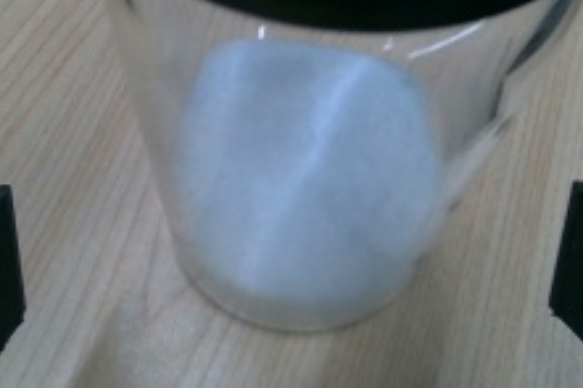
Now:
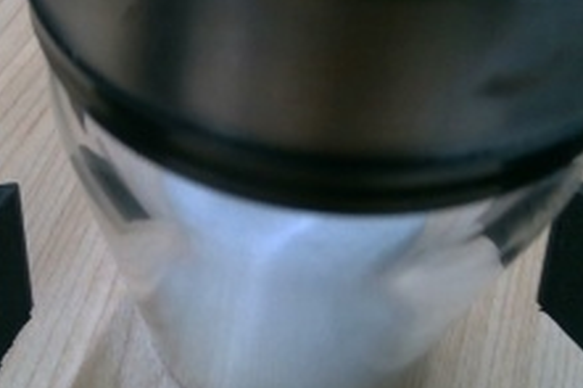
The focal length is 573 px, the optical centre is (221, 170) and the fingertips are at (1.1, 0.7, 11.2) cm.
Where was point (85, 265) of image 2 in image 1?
[111, 193]
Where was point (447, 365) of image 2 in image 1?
[450, 279]
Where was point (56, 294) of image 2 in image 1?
[84, 219]
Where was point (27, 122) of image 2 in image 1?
[52, 67]
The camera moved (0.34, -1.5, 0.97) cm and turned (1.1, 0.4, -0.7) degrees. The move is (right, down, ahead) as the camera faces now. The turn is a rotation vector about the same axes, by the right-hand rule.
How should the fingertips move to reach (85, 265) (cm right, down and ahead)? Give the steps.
Match in image 1: (111, 193)
Lens distortion: small
Corrected for the turn = (111, 193) rotated by (-1.1, -0.4, 0.7) degrees = (106, 203)
Shift in y = 203 - 265 = -62 px
Pixels from centre = 203 - 170 = 33 px
Depth = (focal length × move down - pixels from centre × move ahead) / shift = (573 × (-1.5) - 33 × 0.97) / (-62) = (-859.5 - 32.01) / (-62) = -891.51 / (-62) = 14.4 cm
Right of the camera = (x - centre x) × depth / focal length = (85 - 221) × 14.4 / 573 = -3.4 cm
Down from the camera = (y - centre y) × depth / focal length = (265 - 170) × 14.4 / 573 = 2.4 cm
Offset = (right, down, depth) - fingertips = (-3.4, 2.4, 14.4) - (1.1, 0.7, 11.2) = (-4.5, 1.7, 3.2) cm
Would the fingertips close on that exact spot? no
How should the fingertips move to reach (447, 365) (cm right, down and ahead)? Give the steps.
Match in image 1: (450, 279)
Lens distortion: small
Corrected for the turn = (450, 279) rotated by (-1.1, -0.4, 0.7) degrees = (445, 293)
Shift in y = 293 - 365 = -72 px
Pixels from centre = 293 - 170 = 123 px
Depth = (focal length × move down - pixels from centre × move ahead) / shift = (573 × (-1.5) - 123 × 0.97) / (-72) = (-859.5 - 119.31) / (-72) = -978.81 / (-72) = 13.6 cm
Right of the camera = (x - centre x) × depth / focal length = (447 - 221) × 13.6 / 573 = 5.4 cm
Down from the camera = (y - centre y) × depth / focal length = (365 - 170) × 13.6 / 573 = 4.6 cm
Offset = (right, down, depth) - fingertips = (5.4, 4.6, 13.6) - (1.1, 0.7, 11.2) = (4.3, 3.9, 2.4) cm
Would the fingertips close on that exact spot? no
